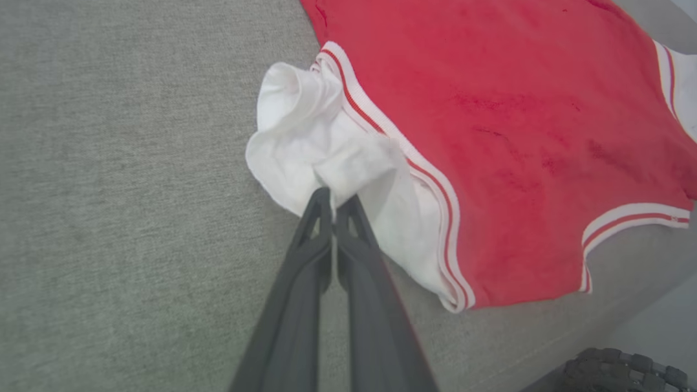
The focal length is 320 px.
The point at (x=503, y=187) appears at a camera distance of 7.2 inches.
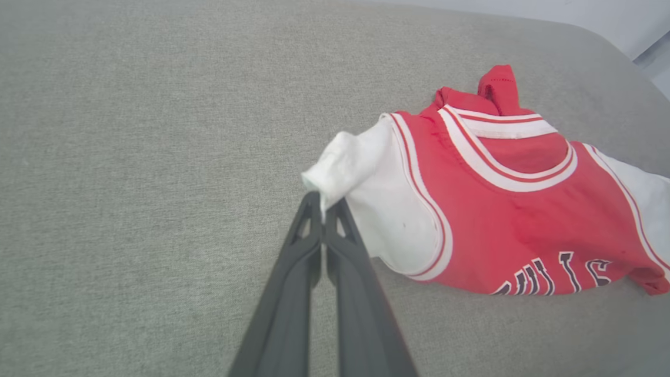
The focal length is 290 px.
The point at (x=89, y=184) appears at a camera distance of 8.1 inches.
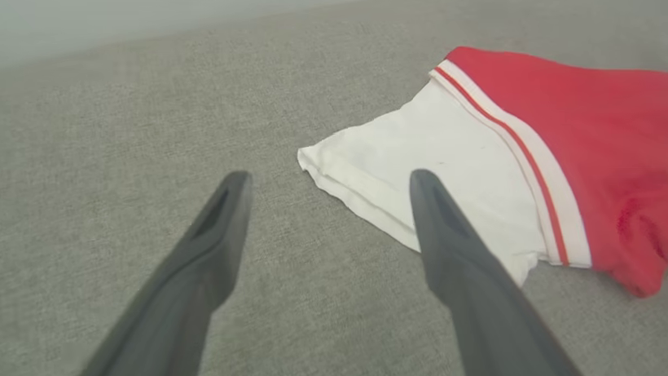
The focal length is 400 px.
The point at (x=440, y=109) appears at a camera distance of 10.3 inches.
